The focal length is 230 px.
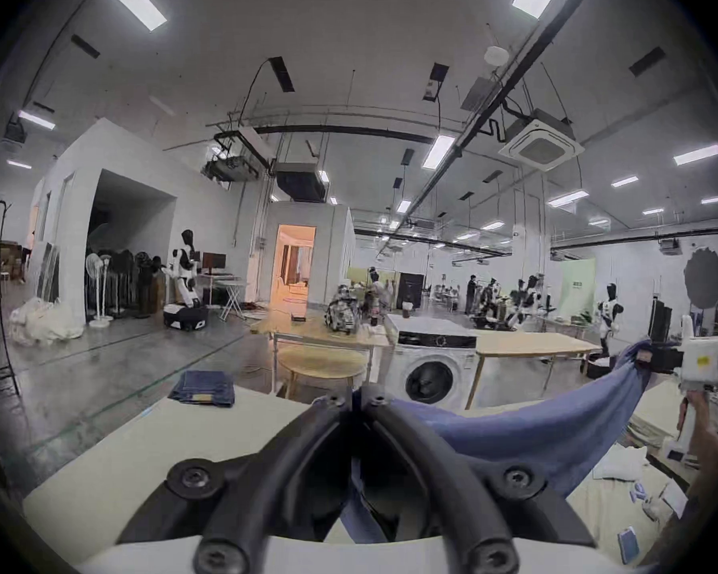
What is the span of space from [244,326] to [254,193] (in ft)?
12.442

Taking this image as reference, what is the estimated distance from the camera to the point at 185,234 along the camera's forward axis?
2.836 m

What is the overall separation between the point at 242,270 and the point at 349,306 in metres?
4.903

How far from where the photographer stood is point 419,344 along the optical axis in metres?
1.434

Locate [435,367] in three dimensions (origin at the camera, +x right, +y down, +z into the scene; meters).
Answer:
(0.537, 0.562, 1.474)

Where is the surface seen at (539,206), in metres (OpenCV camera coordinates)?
(5.613, -2.456, 5.354)

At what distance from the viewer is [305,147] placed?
21.663ft

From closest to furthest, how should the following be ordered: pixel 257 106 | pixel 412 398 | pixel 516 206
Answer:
pixel 412 398 → pixel 257 106 → pixel 516 206

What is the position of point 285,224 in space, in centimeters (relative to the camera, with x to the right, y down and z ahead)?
(-215.6, -182.8, 630.9)

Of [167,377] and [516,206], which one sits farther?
[516,206]

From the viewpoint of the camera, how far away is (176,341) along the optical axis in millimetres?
2437

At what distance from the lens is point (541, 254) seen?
17.844 ft

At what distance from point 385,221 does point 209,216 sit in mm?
6091

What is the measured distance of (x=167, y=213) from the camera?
346.9 cm

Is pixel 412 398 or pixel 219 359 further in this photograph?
pixel 219 359

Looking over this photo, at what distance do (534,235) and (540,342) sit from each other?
5552mm

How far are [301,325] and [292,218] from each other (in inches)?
211.05

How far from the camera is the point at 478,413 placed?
0.919 meters

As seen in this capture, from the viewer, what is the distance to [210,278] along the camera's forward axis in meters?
4.542

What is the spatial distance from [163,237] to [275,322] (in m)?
4.023

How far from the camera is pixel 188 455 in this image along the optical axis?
0.426 metres

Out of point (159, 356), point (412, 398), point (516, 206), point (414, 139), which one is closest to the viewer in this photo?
point (412, 398)

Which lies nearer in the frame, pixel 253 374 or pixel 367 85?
pixel 253 374
